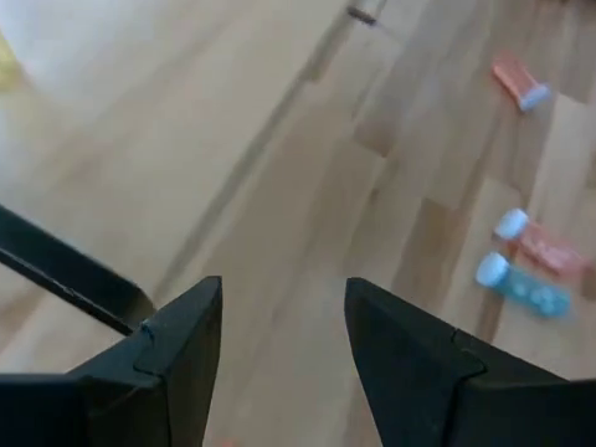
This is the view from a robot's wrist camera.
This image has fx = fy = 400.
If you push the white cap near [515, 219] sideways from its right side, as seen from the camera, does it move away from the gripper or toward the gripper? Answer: Toward the gripper.
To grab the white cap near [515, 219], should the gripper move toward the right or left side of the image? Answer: Right.
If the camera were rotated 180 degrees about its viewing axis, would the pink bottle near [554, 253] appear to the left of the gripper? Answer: Yes.
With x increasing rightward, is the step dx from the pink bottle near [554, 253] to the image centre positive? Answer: No.
